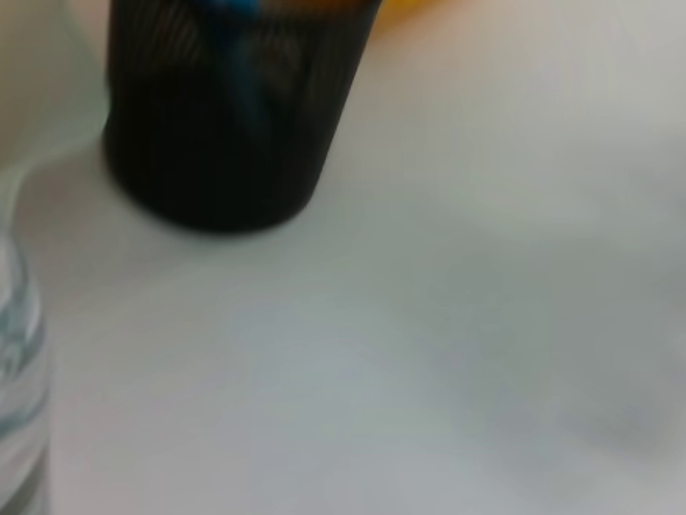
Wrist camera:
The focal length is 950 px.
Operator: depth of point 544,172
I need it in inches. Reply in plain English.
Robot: Point 544,172 has a depth from the camera of 15.2 in.
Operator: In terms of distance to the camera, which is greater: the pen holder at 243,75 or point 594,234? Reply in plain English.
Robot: Comparing the pen holder at 243,75 with point 594,234, the object at greater depth is point 594,234.
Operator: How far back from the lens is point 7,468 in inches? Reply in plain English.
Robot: The z-distance from the camera to point 7,468 is 7.0 in.
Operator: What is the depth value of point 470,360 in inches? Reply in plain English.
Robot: The distance between the lens and point 470,360 is 12.8 in.
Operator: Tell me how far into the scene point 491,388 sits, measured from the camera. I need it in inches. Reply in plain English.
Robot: From the lens, point 491,388 is about 12.6 in away.
